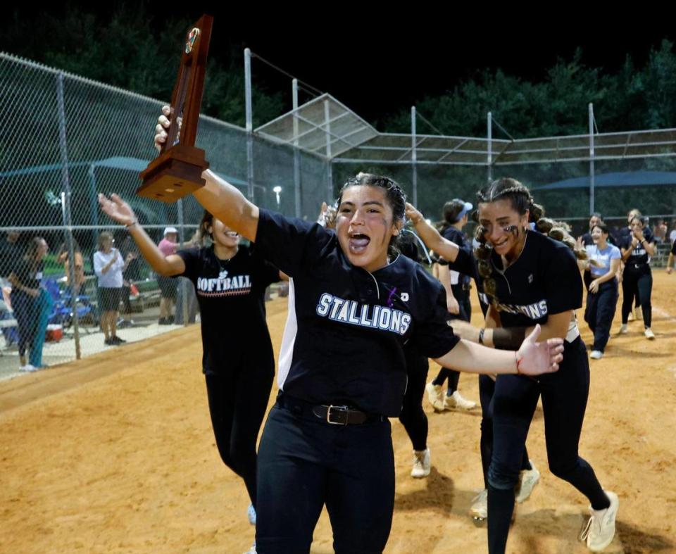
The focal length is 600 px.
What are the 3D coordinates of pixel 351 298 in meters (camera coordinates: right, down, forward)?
(0.05, 0.08, 2.33)

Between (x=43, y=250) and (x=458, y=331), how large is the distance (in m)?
7.19

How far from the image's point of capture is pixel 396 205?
251 centimetres

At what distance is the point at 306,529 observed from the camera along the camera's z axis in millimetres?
2203

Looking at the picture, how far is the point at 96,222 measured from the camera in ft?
37.4

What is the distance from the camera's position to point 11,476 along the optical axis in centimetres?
501

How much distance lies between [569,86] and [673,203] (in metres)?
12.3

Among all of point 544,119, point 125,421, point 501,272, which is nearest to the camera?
point 501,272

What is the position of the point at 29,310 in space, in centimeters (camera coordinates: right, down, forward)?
(-441, 48, 854)

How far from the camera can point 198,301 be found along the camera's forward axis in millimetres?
3766

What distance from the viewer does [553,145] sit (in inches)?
881

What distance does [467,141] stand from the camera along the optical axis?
70.2 feet

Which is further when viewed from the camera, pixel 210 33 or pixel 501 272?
pixel 501 272

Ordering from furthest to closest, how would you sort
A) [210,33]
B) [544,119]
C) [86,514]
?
[544,119]
[86,514]
[210,33]

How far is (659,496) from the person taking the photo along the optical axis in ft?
14.1

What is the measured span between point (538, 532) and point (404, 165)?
1898 centimetres

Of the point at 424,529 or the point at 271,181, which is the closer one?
the point at 424,529

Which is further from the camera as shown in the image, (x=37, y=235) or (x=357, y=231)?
(x=37, y=235)

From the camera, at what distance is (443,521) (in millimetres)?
3979

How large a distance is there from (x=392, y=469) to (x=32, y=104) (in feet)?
26.8

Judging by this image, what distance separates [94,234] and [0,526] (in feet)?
28.4

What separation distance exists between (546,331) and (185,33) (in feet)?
93.5

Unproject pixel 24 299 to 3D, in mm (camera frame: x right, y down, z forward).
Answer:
(-4470, 322, 8523)
